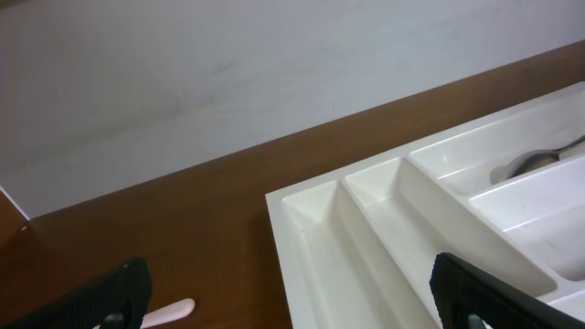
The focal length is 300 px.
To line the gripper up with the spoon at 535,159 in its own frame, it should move 11 inches to the right and 3 inches down.
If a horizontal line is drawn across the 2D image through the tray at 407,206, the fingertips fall below it.
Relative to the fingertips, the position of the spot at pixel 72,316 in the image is lower.
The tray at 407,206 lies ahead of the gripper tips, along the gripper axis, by 9 inches.
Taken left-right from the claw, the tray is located 5 inches to the right.
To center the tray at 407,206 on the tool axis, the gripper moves 5 inches to the right and 5 inches down.
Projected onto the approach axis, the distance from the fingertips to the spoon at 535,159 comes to 10 inches.
